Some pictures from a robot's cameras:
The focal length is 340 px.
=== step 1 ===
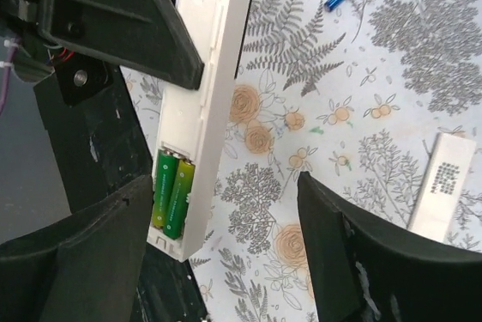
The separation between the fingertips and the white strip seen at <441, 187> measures 21.7 centimetres.
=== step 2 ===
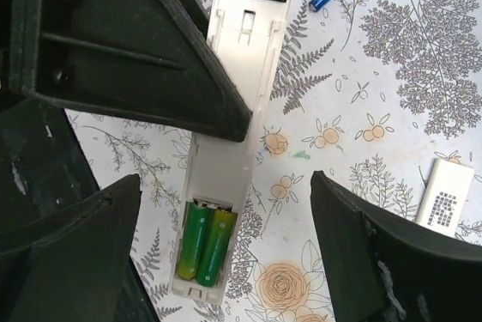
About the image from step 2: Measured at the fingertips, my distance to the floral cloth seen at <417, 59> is 20.4 centimetres.
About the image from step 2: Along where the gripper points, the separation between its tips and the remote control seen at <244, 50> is 2.6 centimetres.
